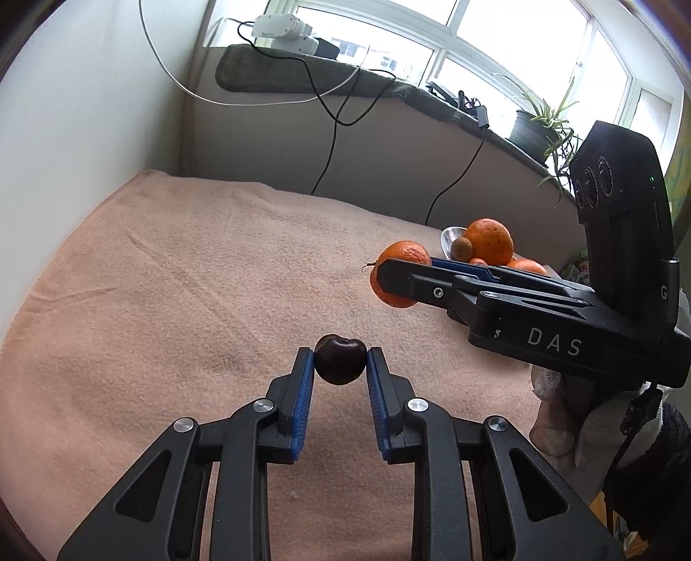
Operator: Camera distance of the surface at (534, 221)? [centimeters] Round it.
Robot: 56cm
Operator: Find the distance between the surface at (477, 364) and the camera. [centimeters] Round it.
Robot: 21cm
Operator: How far away from the viewer does the surface at (385, 257) sit? [centimeters] Round it.
Robot: 15cm
Operator: what's the real distance the surface at (354, 192) to the surface at (204, 194)
[centimeters] Round it.
Robot: 28cm
